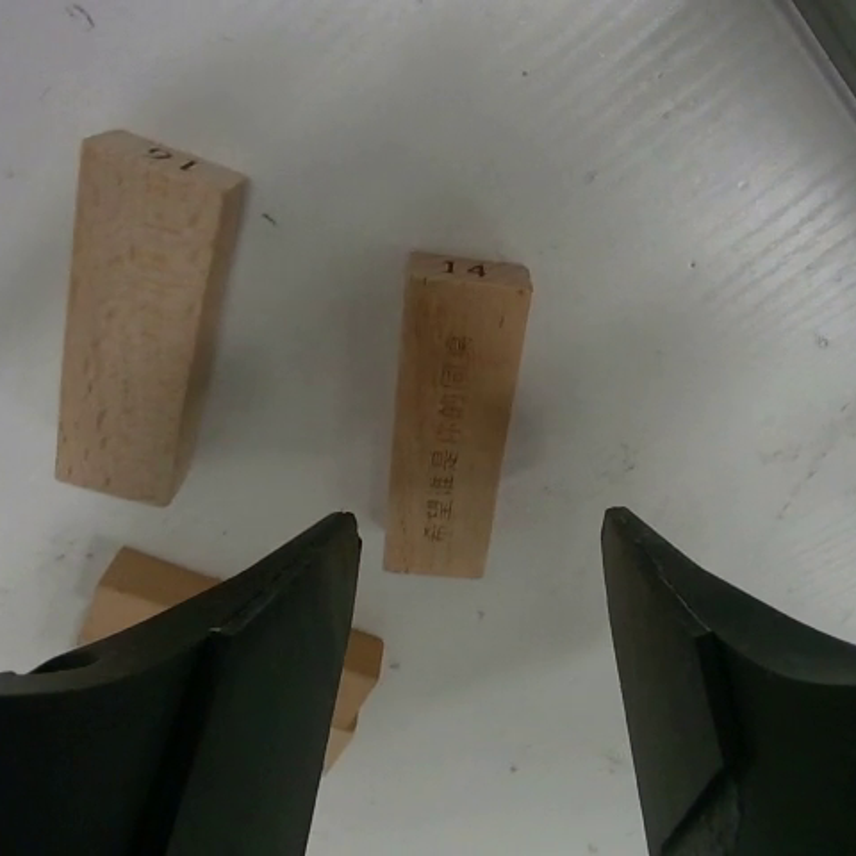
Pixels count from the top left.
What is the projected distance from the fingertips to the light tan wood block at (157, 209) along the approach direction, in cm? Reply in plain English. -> Depth-wise, along the approach, the light tan wood block at (157, 209) lies in front of the fingers by 3.1cm.
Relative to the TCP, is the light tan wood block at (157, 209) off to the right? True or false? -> false
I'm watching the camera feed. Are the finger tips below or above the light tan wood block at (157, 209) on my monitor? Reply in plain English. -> In the 2D image, the finger tips are below the light tan wood block at (157, 209).
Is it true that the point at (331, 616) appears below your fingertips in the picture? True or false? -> True.
